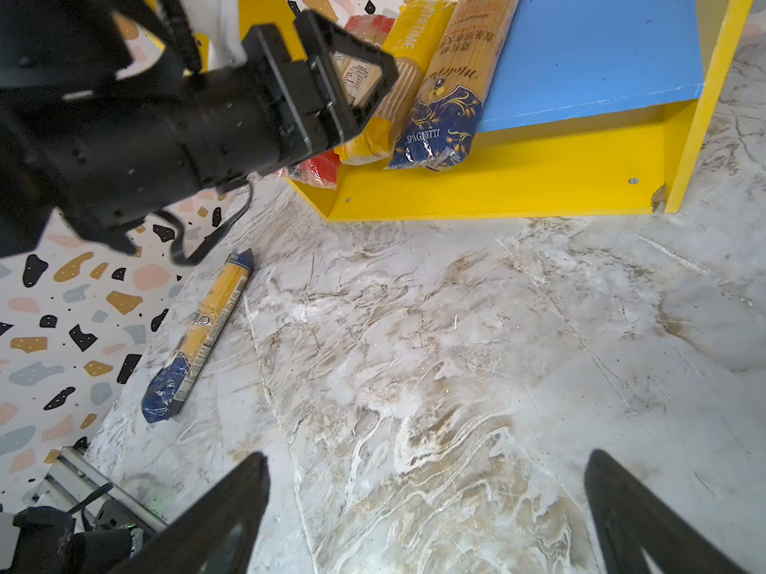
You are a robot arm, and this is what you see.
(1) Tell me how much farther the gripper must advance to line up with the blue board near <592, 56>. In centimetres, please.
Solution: 29.1 centimetres
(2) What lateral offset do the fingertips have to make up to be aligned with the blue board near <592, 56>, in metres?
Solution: right 0.157 metres
